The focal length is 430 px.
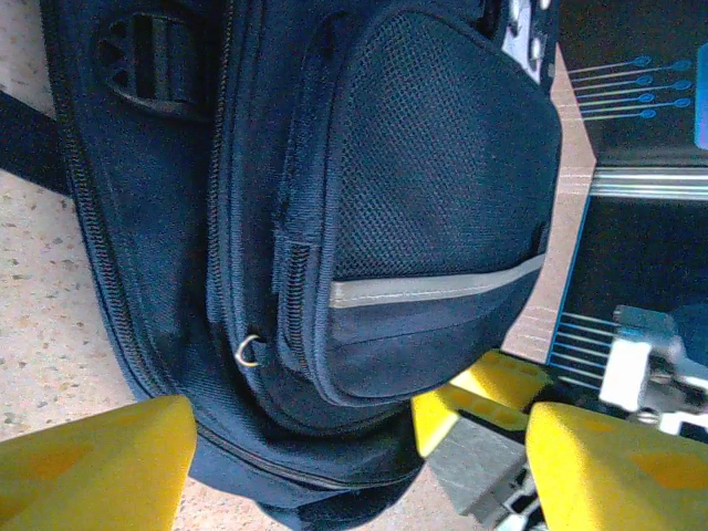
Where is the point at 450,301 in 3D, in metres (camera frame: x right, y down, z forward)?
(0.044, 0.017, 0.195)

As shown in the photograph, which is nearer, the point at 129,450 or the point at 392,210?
the point at 129,450

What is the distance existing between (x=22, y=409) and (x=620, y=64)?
0.67 metres

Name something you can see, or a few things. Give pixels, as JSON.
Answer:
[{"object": "small metal ring", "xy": [252, 350]}]

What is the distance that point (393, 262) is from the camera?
0.16m

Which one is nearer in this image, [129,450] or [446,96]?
[129,450]

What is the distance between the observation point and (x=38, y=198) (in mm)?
159

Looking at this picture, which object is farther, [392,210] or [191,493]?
[191,493]

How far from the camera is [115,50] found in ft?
0.46

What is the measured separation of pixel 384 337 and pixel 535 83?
15.5cm

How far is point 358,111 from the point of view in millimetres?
141

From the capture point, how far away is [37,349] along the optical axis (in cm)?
16.6

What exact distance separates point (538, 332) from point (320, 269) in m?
0.60

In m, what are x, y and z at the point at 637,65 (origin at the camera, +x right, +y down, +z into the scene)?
(0.355, -0.249, 0.533)

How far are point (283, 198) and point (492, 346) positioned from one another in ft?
0.55

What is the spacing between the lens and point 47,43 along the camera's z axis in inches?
5.57

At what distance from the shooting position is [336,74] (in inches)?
5.36

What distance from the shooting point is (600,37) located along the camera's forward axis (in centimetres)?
50.7
